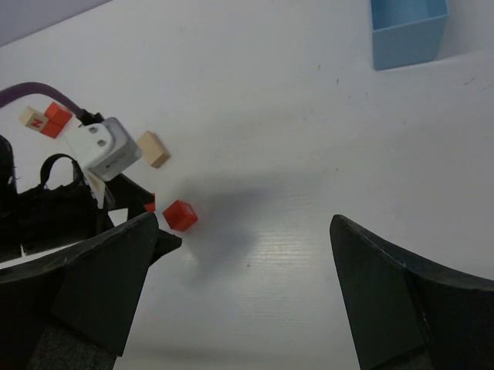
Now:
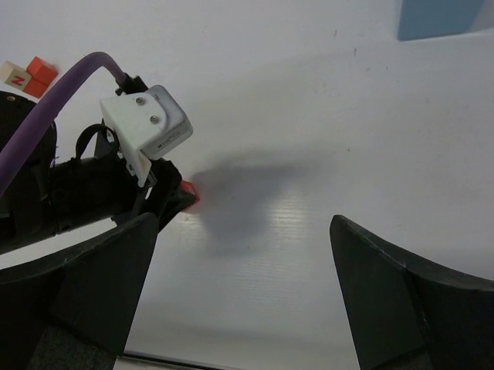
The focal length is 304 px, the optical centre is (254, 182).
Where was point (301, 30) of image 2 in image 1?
[288, 66]
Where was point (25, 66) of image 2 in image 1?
[43, 111]
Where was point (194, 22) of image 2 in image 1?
[193, 64]
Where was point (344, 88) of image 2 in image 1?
[329, 114]
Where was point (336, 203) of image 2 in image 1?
[327, 219]
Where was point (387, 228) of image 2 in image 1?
hidden
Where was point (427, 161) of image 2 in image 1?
[409, 175]
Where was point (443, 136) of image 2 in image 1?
[422, 152]
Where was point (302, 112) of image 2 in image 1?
[293, 137]
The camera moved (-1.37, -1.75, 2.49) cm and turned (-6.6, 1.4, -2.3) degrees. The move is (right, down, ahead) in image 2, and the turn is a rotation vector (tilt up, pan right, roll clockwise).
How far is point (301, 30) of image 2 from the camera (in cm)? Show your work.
In image 1: (288, 66)
Lens distortion: small
Without the rotation = (288, 66) rotated by (6.6, -1.4, 2.3) degrees = (288, 26)
Shift in x = 288 − 301 = -13 px
Pixels from centre = 288 − 254 = 34 px
Depth = (focal length × move right − pixels from centre × move ahead) / shift = (304 × (-1.37) − 34 × 2.49) / (-13) = (-416.48 − 84.66) / (-13) = -501.14 / (-13) = 38.5 cm
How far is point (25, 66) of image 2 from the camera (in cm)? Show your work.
In image 1: (43, 111)
Lens distortion: small
Without the rotation = (43, 111) rotated by (6.6, -1.4, 2.3) degrees = (28, 62)
Shift in y = 62 − 66 = -4 px, too small to triangulate
Estimated depth ≈ 56.1 cm
